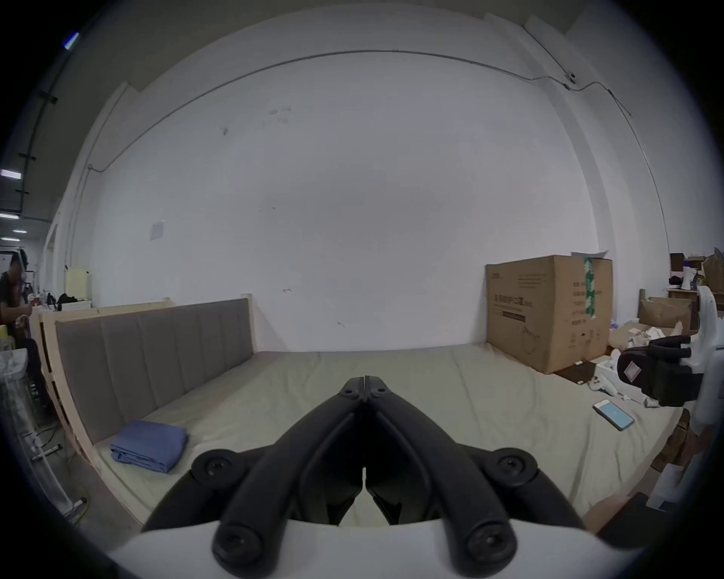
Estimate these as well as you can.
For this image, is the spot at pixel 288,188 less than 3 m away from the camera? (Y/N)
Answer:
Y
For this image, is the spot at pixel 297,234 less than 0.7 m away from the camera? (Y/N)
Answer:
N
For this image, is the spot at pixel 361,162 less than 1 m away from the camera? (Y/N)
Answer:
N
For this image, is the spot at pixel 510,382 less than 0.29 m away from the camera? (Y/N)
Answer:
N
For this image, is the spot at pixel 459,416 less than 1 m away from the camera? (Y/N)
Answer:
Y
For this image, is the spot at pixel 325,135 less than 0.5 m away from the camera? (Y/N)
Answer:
N
